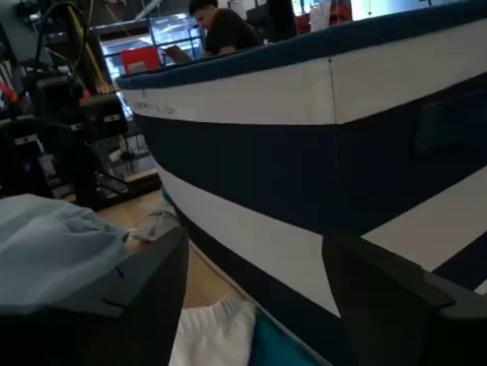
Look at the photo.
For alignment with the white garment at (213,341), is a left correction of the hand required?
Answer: Yes.
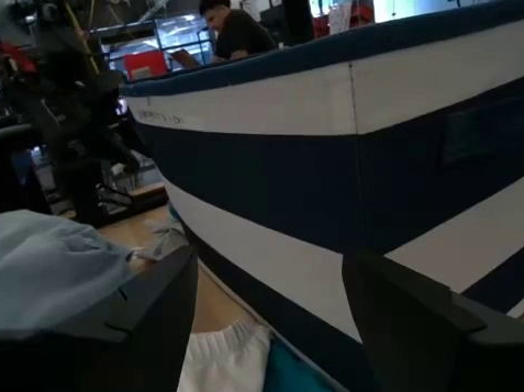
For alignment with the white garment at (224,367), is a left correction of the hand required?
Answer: Yes.
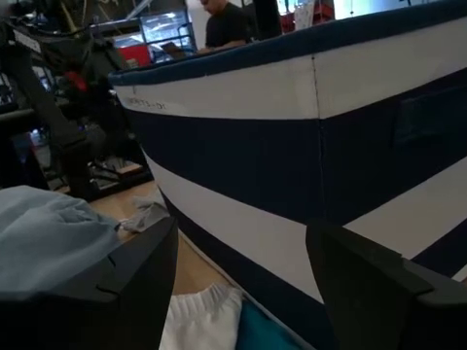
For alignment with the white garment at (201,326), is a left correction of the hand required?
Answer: Yes.
